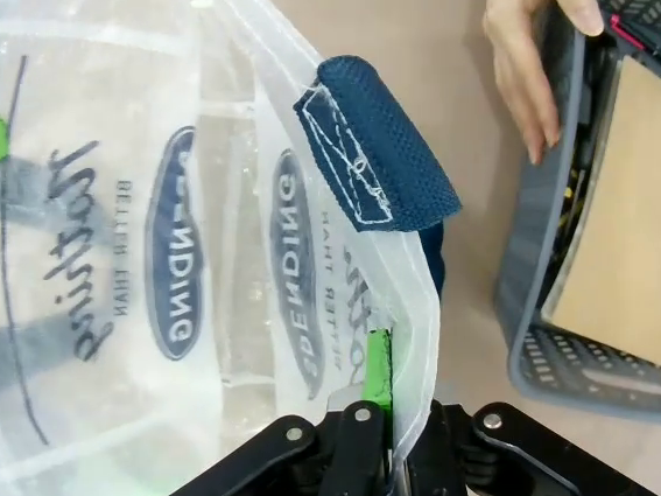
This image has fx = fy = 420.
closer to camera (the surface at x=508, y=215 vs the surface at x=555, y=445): surface at x=555, y=445
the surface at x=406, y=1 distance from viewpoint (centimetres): 34.1
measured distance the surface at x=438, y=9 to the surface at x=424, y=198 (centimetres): 31.4
